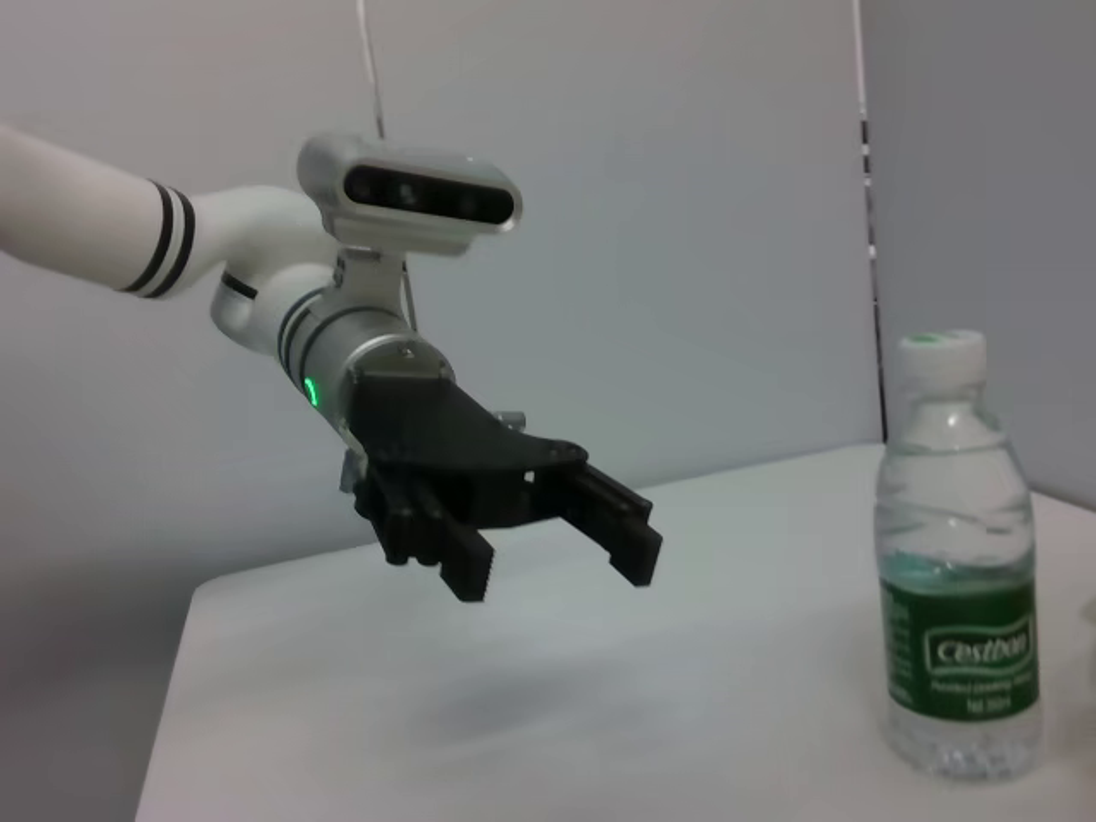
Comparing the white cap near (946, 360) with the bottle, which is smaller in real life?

the white cap

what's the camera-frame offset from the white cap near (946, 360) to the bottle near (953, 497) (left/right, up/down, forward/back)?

0.003 m right; 0.051 m down; 0.001 m forward

